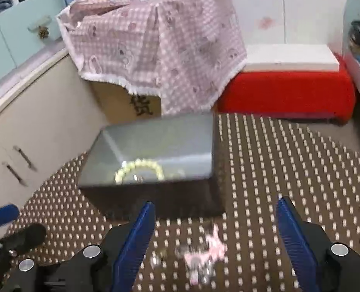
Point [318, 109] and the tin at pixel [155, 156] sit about 48.5 in from each other.
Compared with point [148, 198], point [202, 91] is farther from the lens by 28.0 in.
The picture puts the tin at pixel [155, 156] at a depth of 8.9 in.
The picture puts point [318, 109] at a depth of 45.3 in.
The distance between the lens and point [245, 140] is 12.0 in.
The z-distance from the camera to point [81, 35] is 32.5 in.
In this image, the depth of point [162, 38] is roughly 27.9 in.
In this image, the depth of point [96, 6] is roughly 34.2 in.
